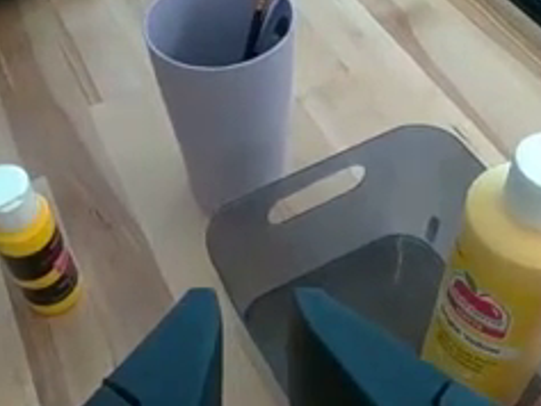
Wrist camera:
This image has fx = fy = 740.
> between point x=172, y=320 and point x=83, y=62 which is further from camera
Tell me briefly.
Point x=83, y=62 is the more distant one.
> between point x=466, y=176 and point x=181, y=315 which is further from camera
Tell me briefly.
Point x=466, y=176 is the more distant one.
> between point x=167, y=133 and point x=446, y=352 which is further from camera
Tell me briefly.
Point x=167, y=133 is the more distant one.
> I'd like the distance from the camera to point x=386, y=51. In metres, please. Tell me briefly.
I'd say 0.533 m.
